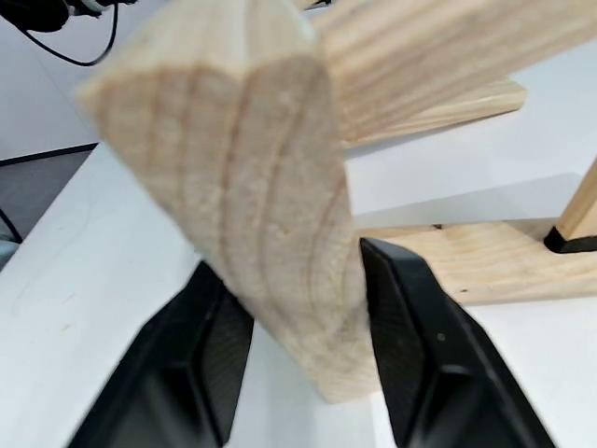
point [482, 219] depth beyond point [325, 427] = 2.6 inches
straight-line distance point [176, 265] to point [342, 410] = 5.6 inches
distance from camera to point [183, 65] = 1.6 inches
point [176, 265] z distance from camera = 7.9 inches
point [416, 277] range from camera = 2.5 inches
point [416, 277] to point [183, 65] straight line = 2.4 inches
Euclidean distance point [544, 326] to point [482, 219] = 3.0 inches
